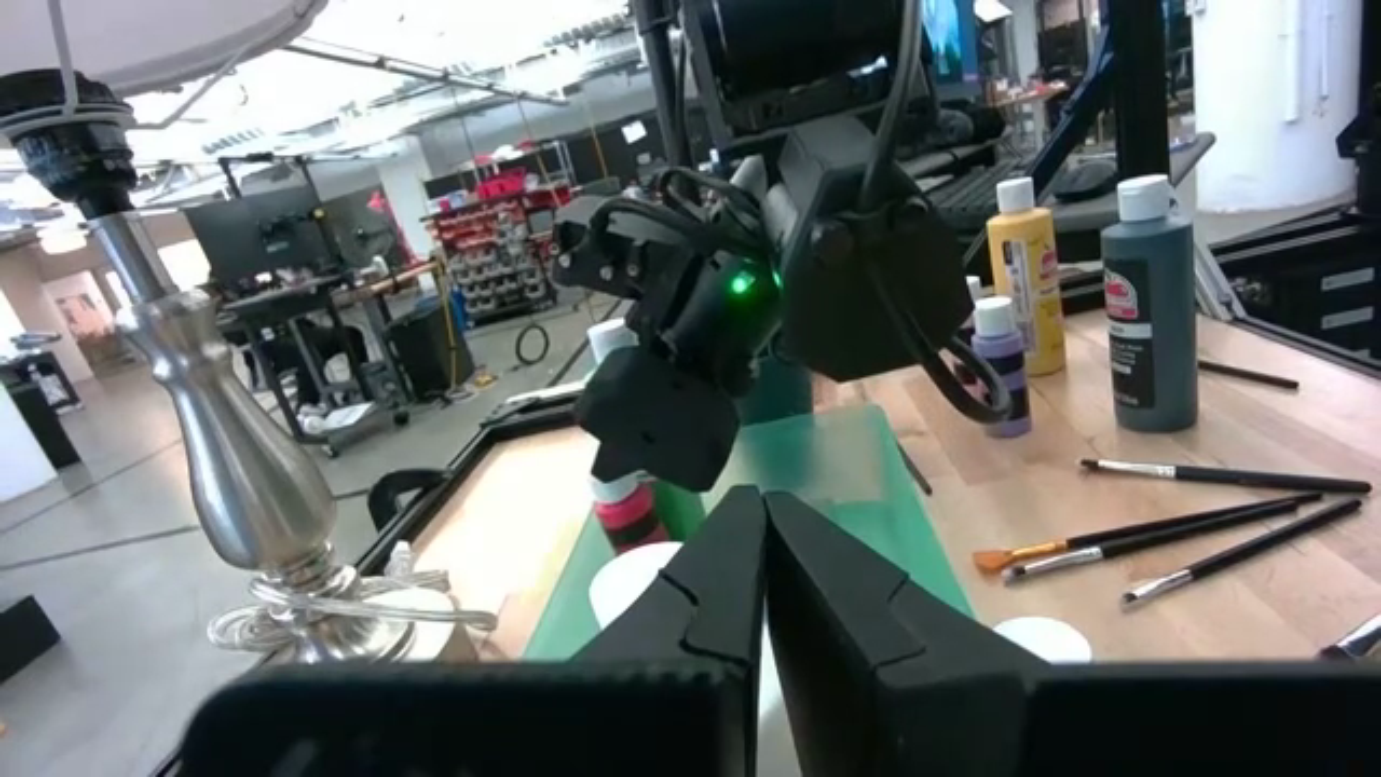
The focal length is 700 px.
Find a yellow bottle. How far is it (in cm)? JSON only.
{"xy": [1023, 223], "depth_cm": 54.6}
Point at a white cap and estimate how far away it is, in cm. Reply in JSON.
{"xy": [1144, 193], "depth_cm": 43.4}
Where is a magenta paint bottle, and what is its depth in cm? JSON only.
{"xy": [1000, 344], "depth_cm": 49.0}
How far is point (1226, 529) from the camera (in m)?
0.352
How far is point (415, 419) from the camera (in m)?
3.429
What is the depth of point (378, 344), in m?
3.556
